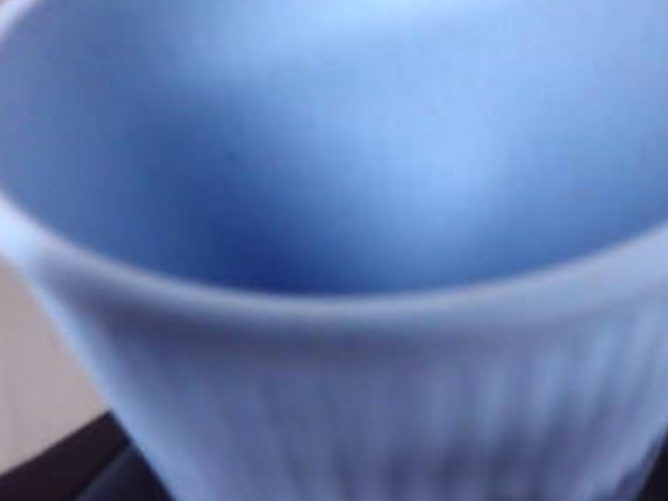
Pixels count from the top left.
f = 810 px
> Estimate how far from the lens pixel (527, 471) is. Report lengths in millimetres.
That's 73 millimetres.
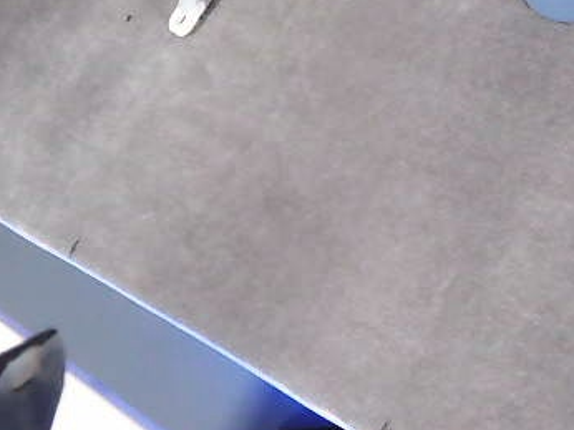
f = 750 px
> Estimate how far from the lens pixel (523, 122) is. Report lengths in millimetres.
That's 356 millimetres.
